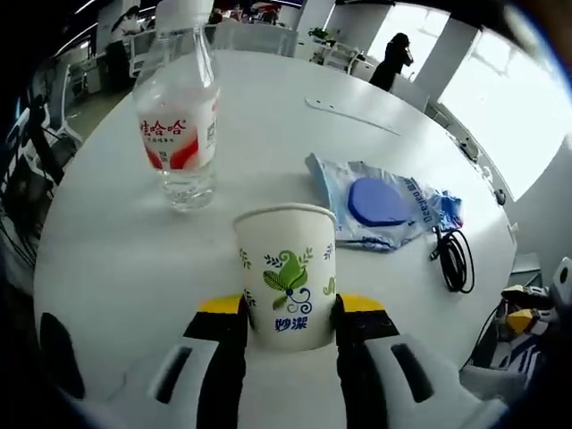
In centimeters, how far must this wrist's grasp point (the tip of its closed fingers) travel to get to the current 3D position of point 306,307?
4.0

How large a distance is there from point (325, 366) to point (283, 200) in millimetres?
169

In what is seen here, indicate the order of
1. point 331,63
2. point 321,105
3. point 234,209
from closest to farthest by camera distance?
point 234,209
point 321,105
point 331,63

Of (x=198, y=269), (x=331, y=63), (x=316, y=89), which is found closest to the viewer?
(x=198, y=269)

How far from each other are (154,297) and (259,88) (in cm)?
43.2

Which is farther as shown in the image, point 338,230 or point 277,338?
point 338,230

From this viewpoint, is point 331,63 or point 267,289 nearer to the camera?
point 267,289

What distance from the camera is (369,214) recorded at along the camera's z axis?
0.211 metres

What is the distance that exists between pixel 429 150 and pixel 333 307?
0.632 meters

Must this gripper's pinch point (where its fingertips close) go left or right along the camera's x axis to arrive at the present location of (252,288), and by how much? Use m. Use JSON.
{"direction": "left", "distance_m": 0.018}

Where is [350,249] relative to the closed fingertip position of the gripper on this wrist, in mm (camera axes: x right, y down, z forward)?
(65, -12, 66)

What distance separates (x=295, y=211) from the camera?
0.095 metres

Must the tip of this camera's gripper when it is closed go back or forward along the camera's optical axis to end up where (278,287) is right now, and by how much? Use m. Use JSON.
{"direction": "back", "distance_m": 0.036}

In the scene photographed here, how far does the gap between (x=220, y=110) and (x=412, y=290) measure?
38.9 centimetres

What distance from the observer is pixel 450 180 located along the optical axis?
42.1 centimetres

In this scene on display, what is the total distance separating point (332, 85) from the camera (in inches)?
20.44

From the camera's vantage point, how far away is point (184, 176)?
120 millimetres

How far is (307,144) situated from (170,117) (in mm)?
219

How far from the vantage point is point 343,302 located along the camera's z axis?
0.308ft

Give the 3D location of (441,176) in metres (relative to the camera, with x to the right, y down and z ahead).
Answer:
(0.423, -0.104, 0.401)

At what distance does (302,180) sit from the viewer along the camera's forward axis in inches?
8.84

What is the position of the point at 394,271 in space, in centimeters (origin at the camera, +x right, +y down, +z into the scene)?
(12.0, 6.8, 19.1)

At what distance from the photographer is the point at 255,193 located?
19.6 cm

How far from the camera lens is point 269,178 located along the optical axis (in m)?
0.213

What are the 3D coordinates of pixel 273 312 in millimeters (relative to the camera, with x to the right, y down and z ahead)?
(-9, 50, 85)

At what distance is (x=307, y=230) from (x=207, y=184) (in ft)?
0.324

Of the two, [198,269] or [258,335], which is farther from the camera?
[198,269]
